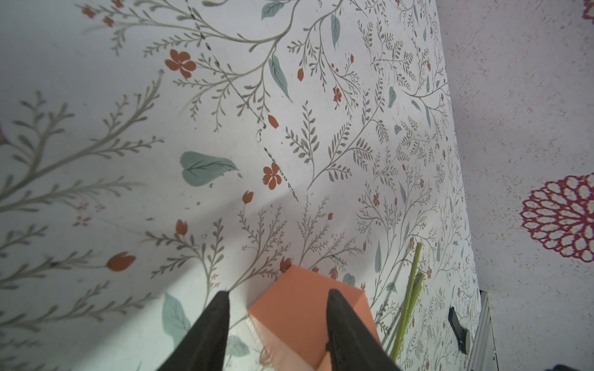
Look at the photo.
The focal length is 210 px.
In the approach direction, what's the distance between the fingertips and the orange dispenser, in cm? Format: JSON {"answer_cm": 0.7}
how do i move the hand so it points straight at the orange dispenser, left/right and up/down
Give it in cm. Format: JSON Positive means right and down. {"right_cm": 0.3, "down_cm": 2.0}
